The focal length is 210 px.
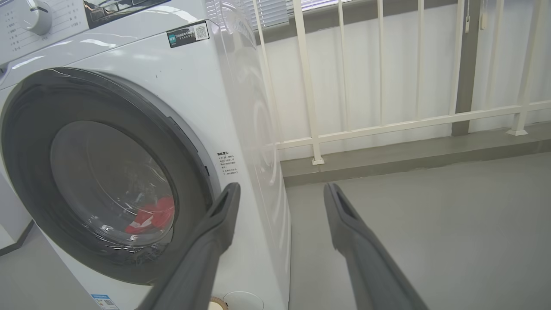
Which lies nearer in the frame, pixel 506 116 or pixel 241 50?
pixel 241 50

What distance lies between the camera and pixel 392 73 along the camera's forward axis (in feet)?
3.894

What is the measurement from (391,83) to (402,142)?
406 mm

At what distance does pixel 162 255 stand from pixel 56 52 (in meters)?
0.437

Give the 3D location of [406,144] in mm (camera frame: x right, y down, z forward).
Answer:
(868, -178, 1365)

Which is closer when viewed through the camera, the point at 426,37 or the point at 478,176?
the point at 478,176

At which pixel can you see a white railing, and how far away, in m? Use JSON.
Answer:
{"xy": [310, 85], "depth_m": 1.188}

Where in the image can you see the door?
(26,151)

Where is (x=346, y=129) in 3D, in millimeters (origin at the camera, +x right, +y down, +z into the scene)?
(460, -267, 1343)

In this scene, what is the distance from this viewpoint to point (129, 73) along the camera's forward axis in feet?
1.142

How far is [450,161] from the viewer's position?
113.0 centimetres

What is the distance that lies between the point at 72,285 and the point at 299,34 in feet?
5.204

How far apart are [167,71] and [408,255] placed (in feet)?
2.726

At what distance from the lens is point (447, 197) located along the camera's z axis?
35.34 inches

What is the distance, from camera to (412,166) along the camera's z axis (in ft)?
3.836

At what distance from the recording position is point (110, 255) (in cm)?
49.9

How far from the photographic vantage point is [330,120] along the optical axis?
133.6 cm

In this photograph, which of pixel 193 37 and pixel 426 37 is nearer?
pixel 193 37

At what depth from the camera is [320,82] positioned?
49.82 inches
